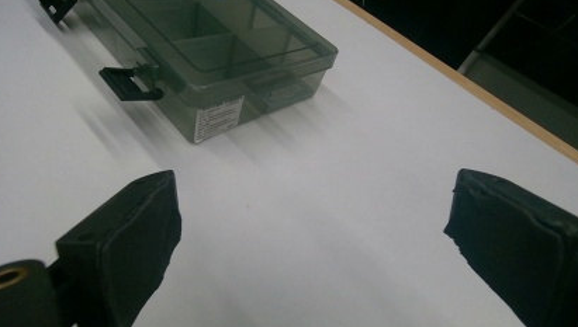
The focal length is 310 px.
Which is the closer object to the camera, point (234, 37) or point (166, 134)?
point (166, 134)

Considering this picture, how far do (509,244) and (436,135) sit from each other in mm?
249

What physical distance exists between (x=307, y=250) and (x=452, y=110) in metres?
0.26

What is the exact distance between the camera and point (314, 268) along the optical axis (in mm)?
168

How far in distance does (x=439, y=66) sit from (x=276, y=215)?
40.9cm

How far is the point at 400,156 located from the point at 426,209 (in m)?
0.05

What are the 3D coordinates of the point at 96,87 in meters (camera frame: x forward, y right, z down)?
(0.204, -0.130, -0.051)

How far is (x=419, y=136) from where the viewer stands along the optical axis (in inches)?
11.26

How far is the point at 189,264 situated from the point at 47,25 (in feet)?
0.72

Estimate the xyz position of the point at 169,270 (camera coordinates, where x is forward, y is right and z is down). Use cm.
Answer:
(14.5, -5.7, 5.1)

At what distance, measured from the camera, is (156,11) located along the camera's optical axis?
0.22m

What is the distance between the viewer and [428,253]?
200 mm

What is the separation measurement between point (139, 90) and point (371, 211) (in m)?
0.16

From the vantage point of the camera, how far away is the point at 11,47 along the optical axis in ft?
0.67

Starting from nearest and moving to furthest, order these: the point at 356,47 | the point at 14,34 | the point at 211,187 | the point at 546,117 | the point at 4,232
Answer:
1. the point at 4,232
2. the point at 211,187
3. the point at 14,34
4. the point at 356,47
5. the point at 546,117

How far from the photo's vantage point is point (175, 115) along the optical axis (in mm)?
194

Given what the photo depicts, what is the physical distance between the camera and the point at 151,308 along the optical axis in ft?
0.43

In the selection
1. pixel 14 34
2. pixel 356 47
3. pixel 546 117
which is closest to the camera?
pixel 14 34

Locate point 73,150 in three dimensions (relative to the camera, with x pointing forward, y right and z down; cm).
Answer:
(16.9, -12.0, -0.7)

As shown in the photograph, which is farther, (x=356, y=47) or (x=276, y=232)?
(x=356, y=47)

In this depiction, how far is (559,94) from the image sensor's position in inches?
53.82

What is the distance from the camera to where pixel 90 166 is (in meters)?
0.17
